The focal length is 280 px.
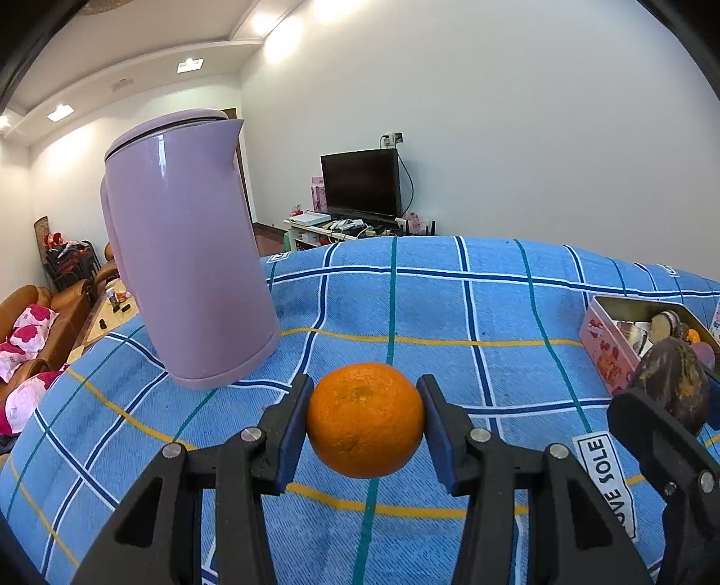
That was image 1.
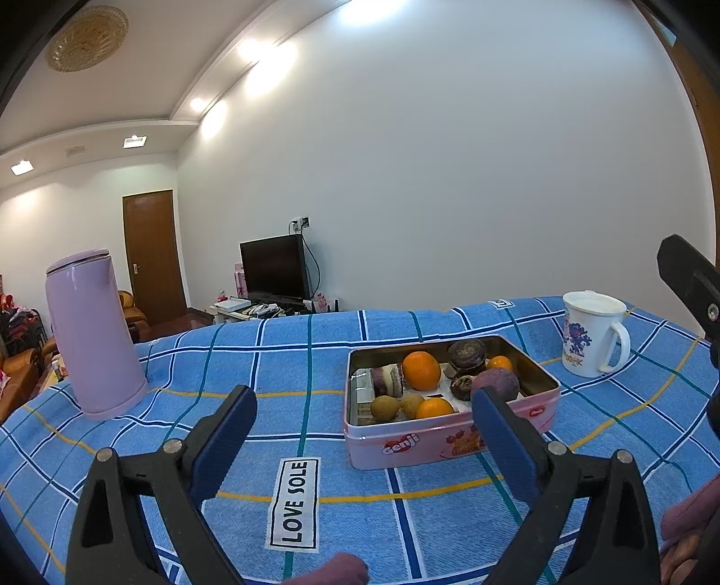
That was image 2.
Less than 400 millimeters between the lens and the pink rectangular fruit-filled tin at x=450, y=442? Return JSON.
{"value": true}
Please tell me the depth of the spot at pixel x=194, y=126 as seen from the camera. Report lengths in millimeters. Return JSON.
{"value_mm": 2658}
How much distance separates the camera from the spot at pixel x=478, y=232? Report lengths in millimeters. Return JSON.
{"value_mm": 1170}
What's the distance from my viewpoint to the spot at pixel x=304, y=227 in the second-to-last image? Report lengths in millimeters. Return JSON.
{"value_mm": 2100}
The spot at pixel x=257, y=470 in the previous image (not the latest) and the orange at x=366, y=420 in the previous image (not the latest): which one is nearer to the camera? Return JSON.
{"value": "spot at pixel x=257, y=470 in the previous image (not the latest)"}
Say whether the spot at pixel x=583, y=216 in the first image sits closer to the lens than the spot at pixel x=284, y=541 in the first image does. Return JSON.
{"value": false}
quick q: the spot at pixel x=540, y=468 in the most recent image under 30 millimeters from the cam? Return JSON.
{"value": false}
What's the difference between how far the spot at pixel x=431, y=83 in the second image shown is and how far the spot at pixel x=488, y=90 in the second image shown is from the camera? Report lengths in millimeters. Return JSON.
{"value_mm": 148}
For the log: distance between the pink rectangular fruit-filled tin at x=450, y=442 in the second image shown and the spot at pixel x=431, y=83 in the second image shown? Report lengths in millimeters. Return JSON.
{"value_mm": 1545}
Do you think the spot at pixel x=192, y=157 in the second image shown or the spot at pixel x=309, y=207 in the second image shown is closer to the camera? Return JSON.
{"value": "spot at pixel x=309, y=207 in the second image shown"}
